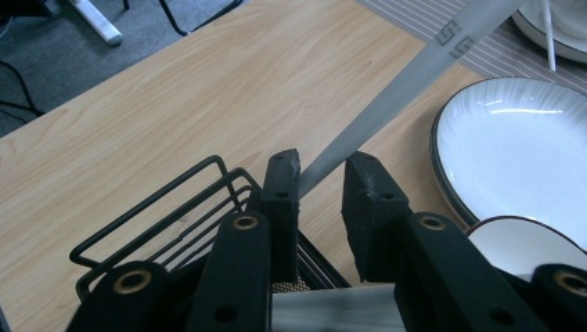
is pixel column 58, row 89 further away than 500 millimeters from cam
=> Yep.
100 millimeters — is pixel column 422, row 205 closer than that to the camera?
=> Nope.
Which of pixel column 269, row 111 and pixel column 143, row 226 is at the greater distance from the camera?
=> pixel column 269, row 111
I want to know how far pixel column 53, row 306 is from the camera. Report lengths in mm. No need to be exact.
=> 230
